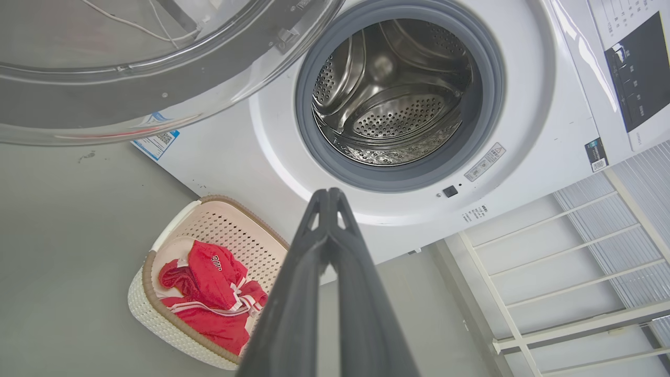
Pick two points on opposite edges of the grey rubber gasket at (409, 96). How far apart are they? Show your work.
True span ≈ 33.7 cm
Edge pixels: (296, 96), (502, 96)
Span in pixels = 502 − 296 = 206 px
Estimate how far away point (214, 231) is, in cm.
54.9
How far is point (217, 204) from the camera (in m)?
0.500
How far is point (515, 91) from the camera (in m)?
0.396
